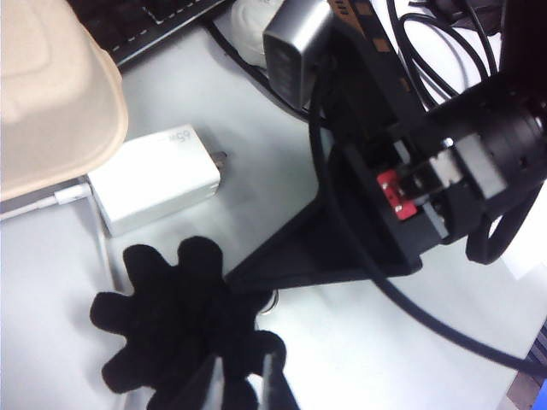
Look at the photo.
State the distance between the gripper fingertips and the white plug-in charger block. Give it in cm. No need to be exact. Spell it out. fifteen centimetres
